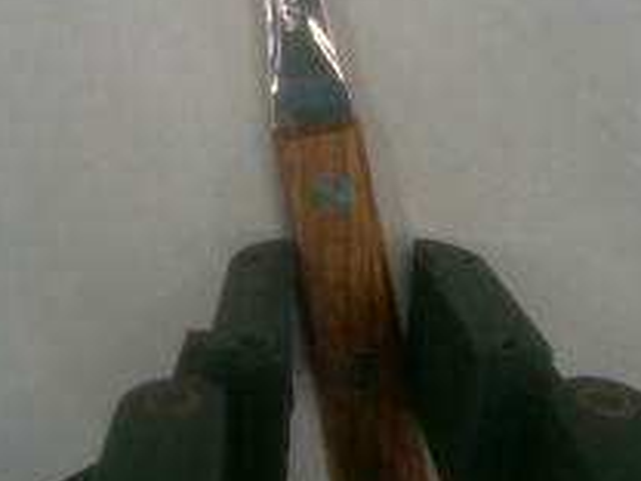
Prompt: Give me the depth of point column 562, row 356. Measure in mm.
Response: 111

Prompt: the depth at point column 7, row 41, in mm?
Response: 106

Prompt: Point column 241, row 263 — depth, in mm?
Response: 90

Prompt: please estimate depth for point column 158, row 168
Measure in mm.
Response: 108

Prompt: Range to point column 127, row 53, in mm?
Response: 107

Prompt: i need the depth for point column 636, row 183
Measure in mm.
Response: 110

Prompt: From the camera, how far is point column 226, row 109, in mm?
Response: 108

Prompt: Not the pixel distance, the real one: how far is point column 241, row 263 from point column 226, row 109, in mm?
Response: 31

